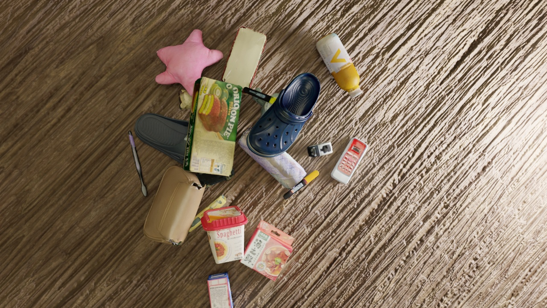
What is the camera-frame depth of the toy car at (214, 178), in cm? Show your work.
Edge pixels: (197, 177), (234, 172)
Actual size parallel to the image plane ≈ 10.5 cm
Size in pixels = √((234 − 197)² + (177 − 172)²) = 37 px
Focal length ≈ 390 px
Depth = focal length × actual size ÷ size in pixels = 390 × 10.5 ÷ 37 = 110.7 cm
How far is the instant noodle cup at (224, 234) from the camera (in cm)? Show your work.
Edge pixels: (224, 207), (224, 263)
Actual size parallel to the image plane ≈ 14.9 cm
Size in pixels = 263 − 207 = 56 px
Depth = focal length × actual size ÷ size in pixels = 390 × 14.9 ÷ 56 = 103.8 cm
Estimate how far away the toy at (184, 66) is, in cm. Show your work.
Edge pixels: (201, 30), (158, 83)
Actual size parallel to the image plane ≈ 18.7 cm
Size in pixels = √((201 − 158)² + (83 − 30)²) = 68 px
Depth = focal length × actual size ÷ size in pixels = 390 × 18.7 ÷ 68 = 107.2 cm
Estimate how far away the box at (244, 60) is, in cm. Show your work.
Edge pixels: (254, 30), (235, 84)
Actual size parallel to the image plane ≈ 15.8 cm
Size in pixels = √((254 − 235)² + (84 − 30)²) = 57 px
Depth = focal length × actual size ÷ size in pixels = 390 × 15.8 ÷ 57 = 108.1 cm
